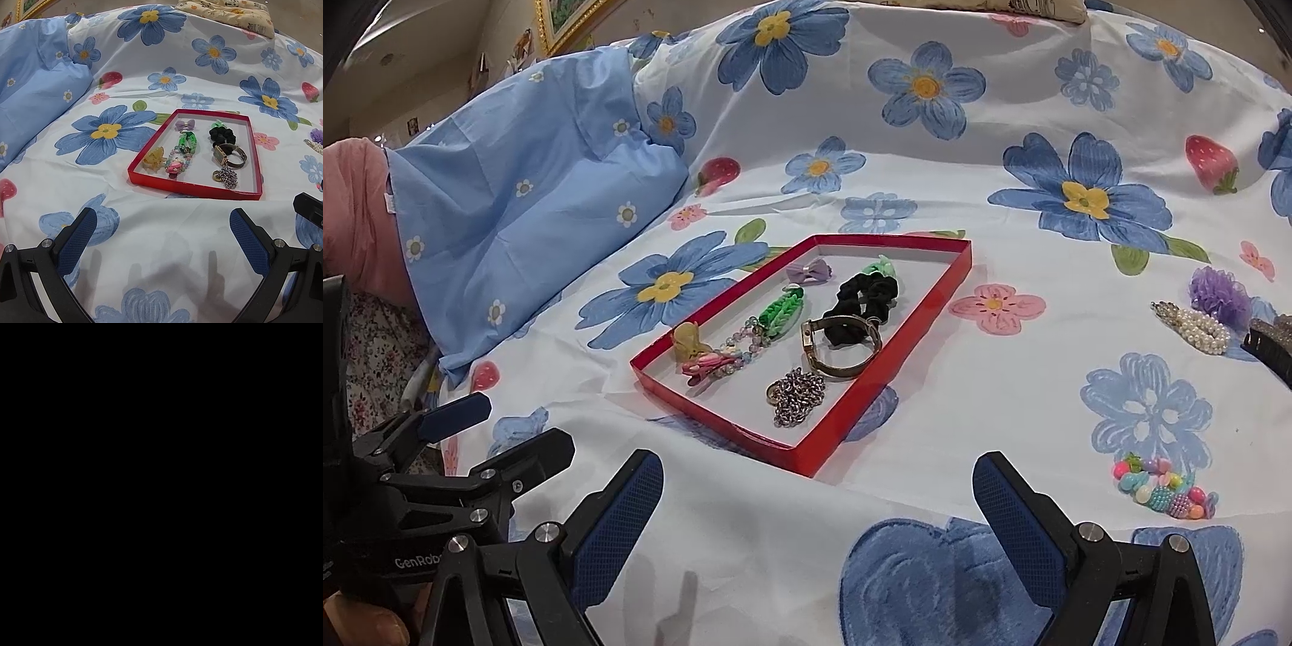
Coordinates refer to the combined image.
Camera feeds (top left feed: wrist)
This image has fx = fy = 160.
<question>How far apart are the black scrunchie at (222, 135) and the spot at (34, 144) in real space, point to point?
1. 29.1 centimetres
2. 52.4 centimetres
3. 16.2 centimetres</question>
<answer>2.</answer>
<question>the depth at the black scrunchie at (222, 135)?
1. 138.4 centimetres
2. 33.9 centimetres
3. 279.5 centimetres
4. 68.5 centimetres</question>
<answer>2.</answer>
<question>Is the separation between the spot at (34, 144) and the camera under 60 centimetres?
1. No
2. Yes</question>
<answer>2.</answer>
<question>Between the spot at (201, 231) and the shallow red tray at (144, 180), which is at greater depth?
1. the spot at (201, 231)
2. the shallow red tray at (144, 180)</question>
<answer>2.</answer>
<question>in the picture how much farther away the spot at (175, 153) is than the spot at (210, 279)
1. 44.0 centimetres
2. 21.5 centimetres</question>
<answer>2.</answer>
